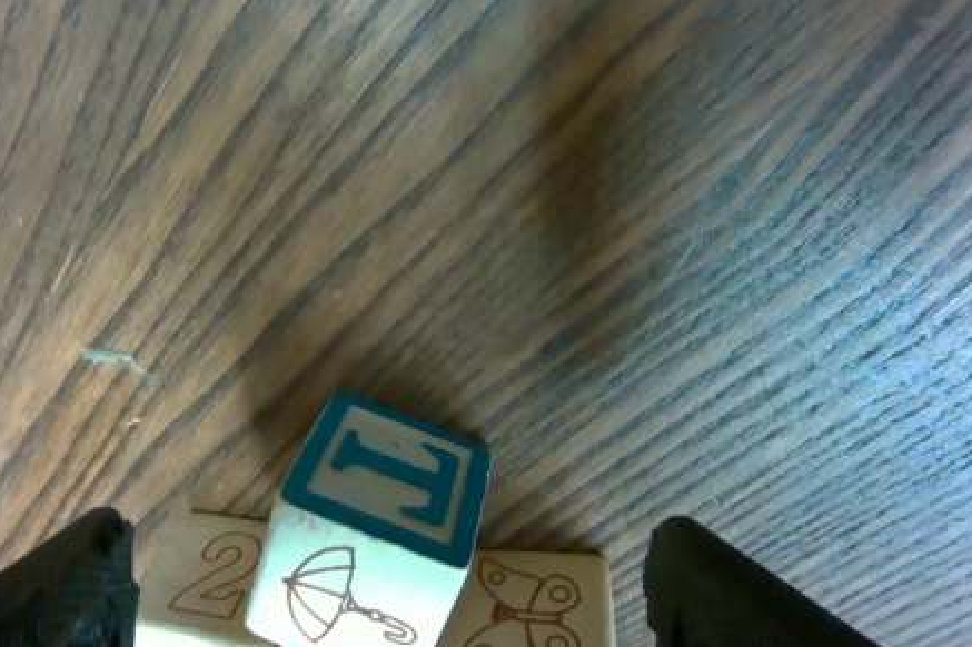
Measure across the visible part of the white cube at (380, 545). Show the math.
Real span ≈ 2.9 cm
Endpoints: (274, 506), (466, 577)
Span in the image = √((466 - 274)² + (577 - 506)²) = 205 px
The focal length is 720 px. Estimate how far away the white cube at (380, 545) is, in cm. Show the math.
Distance = focal length · real span / span in the image = 720 · 2.9 / 205 = 10.2 cm
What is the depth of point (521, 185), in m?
0.11
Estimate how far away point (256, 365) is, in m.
0.13
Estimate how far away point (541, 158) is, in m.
0.10
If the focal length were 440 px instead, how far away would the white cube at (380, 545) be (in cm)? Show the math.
Distance = focal length · real span / span in the image = 440 · 2.9 / 205 = 6.2 cm
